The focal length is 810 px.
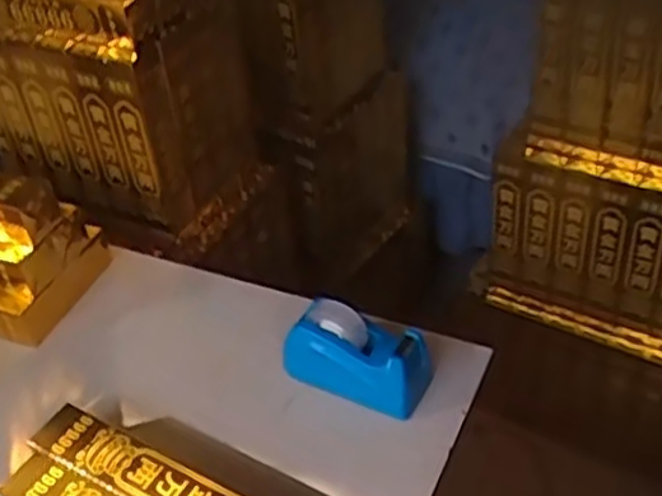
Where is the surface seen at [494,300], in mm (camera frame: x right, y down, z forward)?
(235, 76, 1174)

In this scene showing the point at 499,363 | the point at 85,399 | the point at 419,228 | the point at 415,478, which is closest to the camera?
the point at 415,478

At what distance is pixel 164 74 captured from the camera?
2.605 feet

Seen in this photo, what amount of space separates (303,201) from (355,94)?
0.579 feet

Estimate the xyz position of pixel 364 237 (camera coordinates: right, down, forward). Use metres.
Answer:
(0.053, -0.017, 1.276)

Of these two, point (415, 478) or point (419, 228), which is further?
point (419, 228)

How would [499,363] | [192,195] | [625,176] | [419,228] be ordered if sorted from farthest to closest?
[419,228] → [499,363] → [625,176] → [192,195]

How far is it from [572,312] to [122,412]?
2.237 feet

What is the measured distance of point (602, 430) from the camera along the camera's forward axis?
3.933 feet

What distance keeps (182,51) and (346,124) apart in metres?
0.39

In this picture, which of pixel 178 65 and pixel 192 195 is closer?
pixel 178 65

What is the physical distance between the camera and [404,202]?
133.8 centimetres

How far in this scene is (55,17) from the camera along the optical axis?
795 millimetres

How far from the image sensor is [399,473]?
609mm

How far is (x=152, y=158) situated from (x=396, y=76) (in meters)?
0.52

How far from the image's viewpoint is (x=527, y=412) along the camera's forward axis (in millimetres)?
1228

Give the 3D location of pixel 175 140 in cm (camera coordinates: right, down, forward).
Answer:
(-16.3, -11.2, 83.7)

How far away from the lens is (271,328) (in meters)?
0.71

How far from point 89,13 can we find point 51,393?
1.189ft

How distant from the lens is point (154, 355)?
2.357 ft

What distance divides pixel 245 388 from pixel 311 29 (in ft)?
1.67

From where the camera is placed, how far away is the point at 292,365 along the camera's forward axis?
664mm
